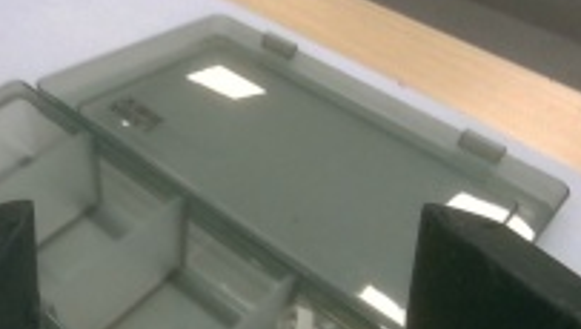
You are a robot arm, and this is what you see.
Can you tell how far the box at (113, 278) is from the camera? The box at (113, 278) lies at roughly 202 mm from the camera.
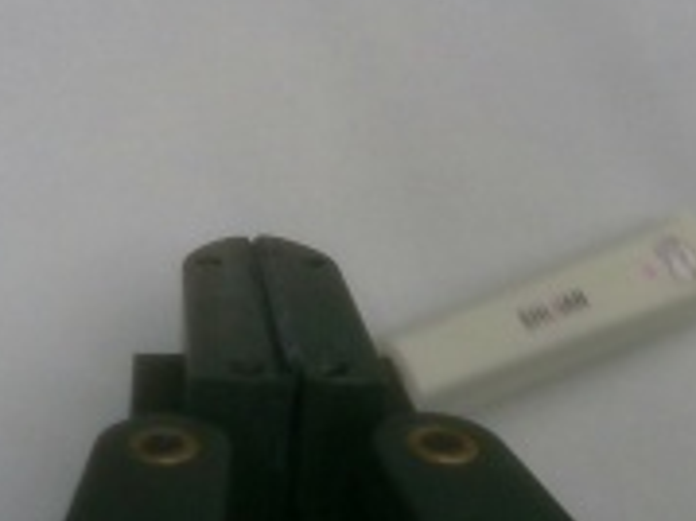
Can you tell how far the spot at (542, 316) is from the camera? The spot at (542, 316) lies at roughly 131 mm from the camera.
